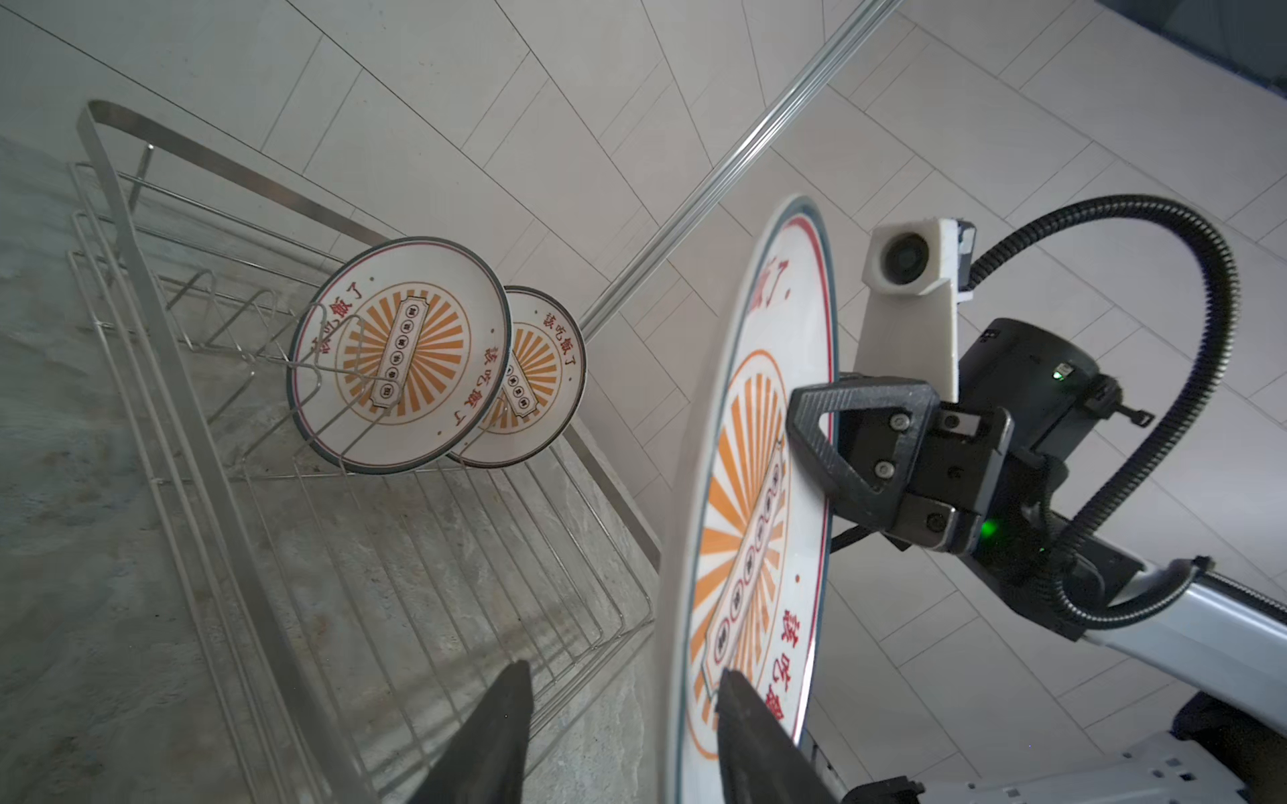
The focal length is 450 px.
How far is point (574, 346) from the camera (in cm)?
44.6
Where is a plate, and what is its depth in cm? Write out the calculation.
Pixel: (399, 347)
Edges: (309, 445), (487, 267)
Apparent size = sqrt((487 - 309)^2 + (445 - 267)^2) = 252 px
Physical size ≈ 17.9 cm
Distance = focal length * physical size / apparent size = 450 * 17.9 / 252 = 32.0 cm
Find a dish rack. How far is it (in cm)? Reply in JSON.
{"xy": [369, 590], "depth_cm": 30.8}
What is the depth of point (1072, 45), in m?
0.628
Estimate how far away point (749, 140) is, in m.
0.791
